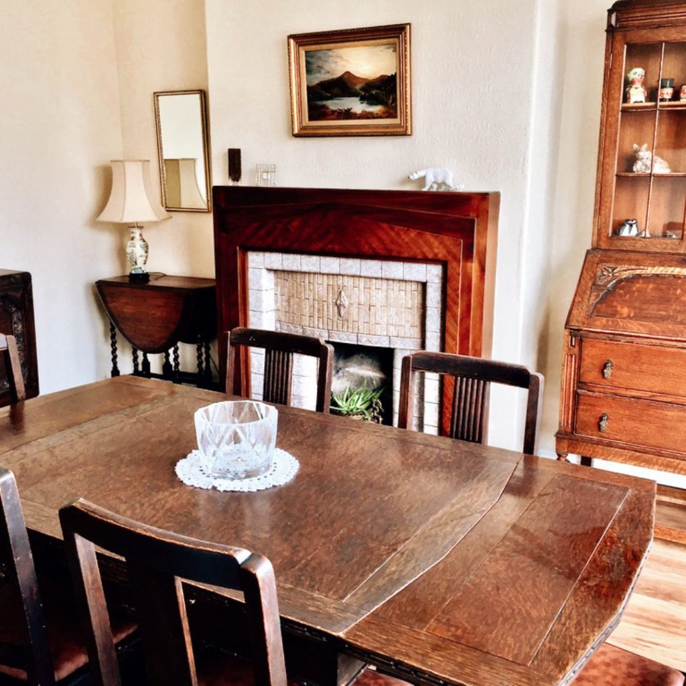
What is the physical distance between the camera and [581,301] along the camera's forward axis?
298 cm

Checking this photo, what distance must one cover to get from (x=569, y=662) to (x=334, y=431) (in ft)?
3.25

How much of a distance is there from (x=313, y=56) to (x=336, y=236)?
34.6 inches

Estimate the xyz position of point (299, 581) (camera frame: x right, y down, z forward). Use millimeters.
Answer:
(-72, 393, 1197)

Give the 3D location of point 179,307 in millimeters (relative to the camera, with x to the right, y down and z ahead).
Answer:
(-872, -192, 3879)

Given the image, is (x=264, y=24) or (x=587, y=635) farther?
(x=264, y=24)

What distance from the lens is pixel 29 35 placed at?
3.81 meters

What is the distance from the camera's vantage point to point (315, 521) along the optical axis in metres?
1.41

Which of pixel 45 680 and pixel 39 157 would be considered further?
pixel 39 157

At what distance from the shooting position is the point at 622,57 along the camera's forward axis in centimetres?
294

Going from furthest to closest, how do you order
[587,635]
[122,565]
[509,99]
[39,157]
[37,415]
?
[39,157] → [509,99] → [37,415] → [122,565] → [587,635]

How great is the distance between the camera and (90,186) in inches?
168

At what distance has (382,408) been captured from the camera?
3.59 metres

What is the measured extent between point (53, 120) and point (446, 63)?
221 cm

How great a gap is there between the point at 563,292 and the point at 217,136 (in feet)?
6.33

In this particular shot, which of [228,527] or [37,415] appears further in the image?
[37,415]

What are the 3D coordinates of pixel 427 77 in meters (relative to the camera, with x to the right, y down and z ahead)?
(0.37, -1.17, 3.20)

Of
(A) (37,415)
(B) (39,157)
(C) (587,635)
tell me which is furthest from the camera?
(B) (39,157)

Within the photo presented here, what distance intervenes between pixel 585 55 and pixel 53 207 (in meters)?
2.87

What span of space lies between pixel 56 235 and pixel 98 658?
344 cm

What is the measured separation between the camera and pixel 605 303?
2934 mm

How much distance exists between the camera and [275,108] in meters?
3.59

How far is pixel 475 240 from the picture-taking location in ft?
9.91
